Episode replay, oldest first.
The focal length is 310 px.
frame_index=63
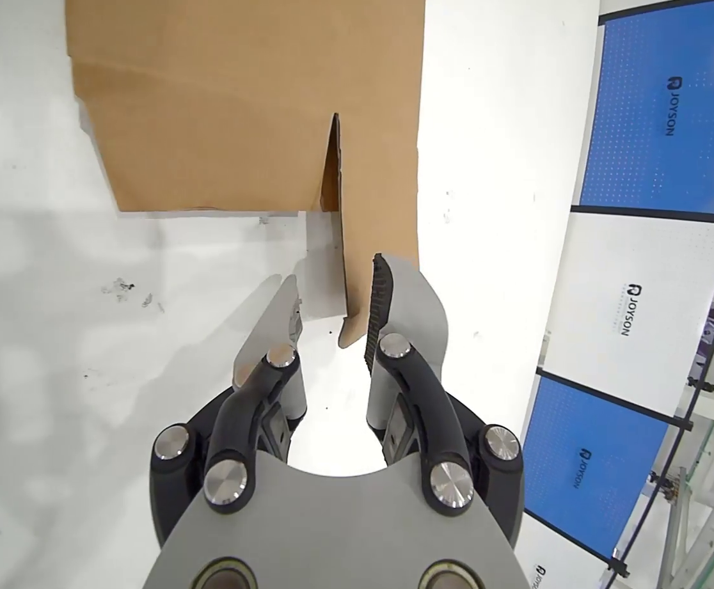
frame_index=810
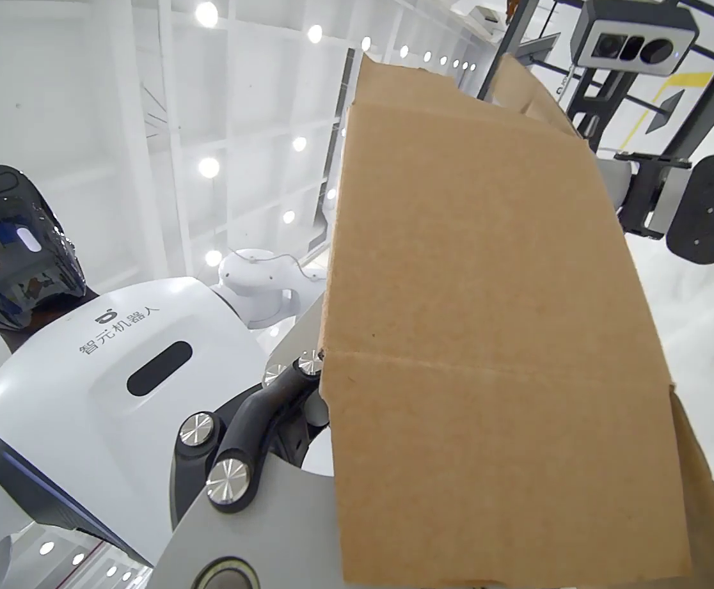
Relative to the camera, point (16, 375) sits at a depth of 10.3 inches.
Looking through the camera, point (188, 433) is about 2.9 inches away.
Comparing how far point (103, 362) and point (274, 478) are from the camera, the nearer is point (274, 478).
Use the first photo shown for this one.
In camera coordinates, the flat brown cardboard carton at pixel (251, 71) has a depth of 4.2 inches.
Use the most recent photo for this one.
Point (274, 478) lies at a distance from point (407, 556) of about 1.1 inches.
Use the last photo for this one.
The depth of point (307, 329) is 3.9 inches.
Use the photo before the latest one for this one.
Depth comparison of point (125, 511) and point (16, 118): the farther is point (125, 511).
